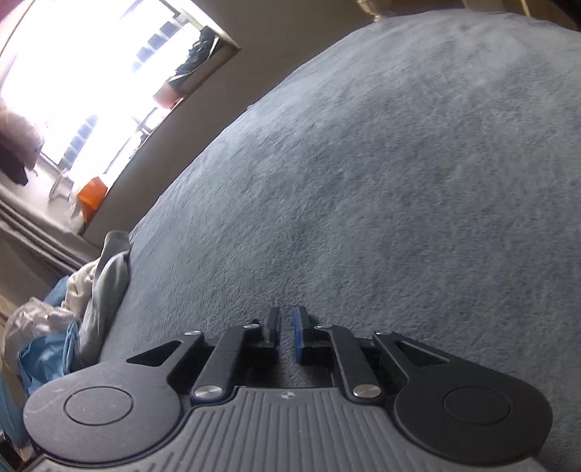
Depth check: is the spot at pixel [134, 300] in front of the spot at pixel [271, 291] from the camera's point of view? no
Need the closer of the spot at pixel [211, 329] and the spot at pixel [500, 154] to the camera. the spot at pixel [500, 154]
distance from camera to the spot at pixel [330, 119]? Answer in centimetres. 26.0 cm
